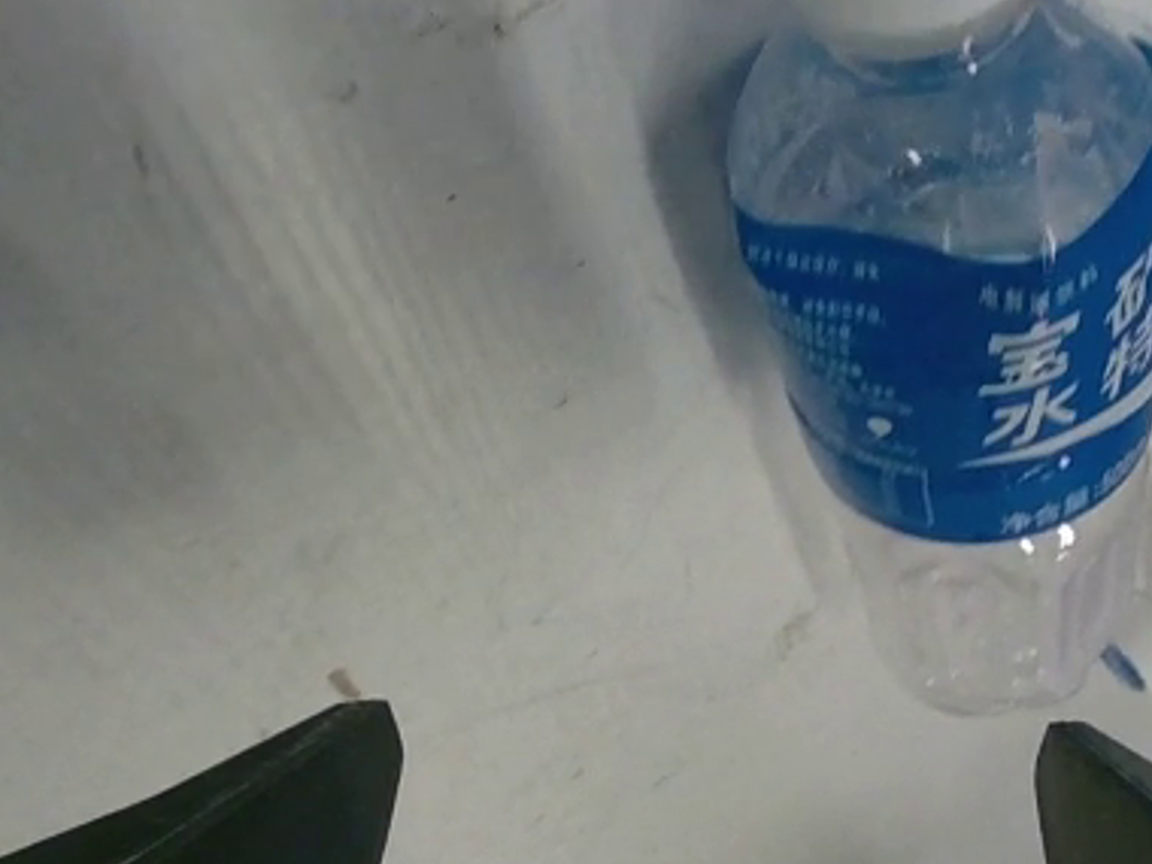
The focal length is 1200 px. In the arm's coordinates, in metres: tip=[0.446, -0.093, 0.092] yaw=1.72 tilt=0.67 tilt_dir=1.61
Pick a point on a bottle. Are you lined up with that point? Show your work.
Bottle: at (956, 144)
Going straight down, the gripper lands at: (427, 394)
Error right in the image ≈ 0.060 m
Error up in the image ≈ 0.044 m
Image right, in the arm's axes = (cos(yaw), sin(yaw)) = (cos(1.72), sin(1.72)) = (-0.149, 0.989)
Image up, in the arm's axes = (-sin(yaw), cos(yaw)) = (-0.989, -0.149)
Move = error right × image right + error up × image up = 0.060 × (-0.149, 0.989) + 0.044 × (-0.989, -0.149) = (-0.052, 0.053) m
New position = tip + move = (0.446, -0.093) + (-0.052, 0.053) = (0.394, -0.040) m
Distance to move = √((-0.052)² + 0.053²) = 0.074 m
Lined up (within 0.02 m)? 0.074 ≥ 0.02, so no
